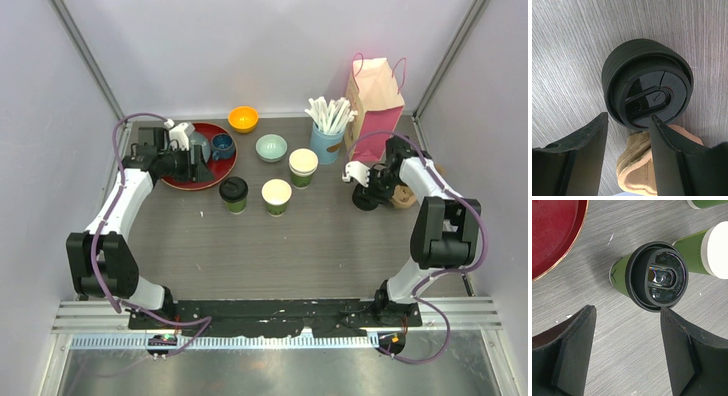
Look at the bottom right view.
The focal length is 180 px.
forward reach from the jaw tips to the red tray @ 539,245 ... 12.9 centimeters
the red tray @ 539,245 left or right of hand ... left
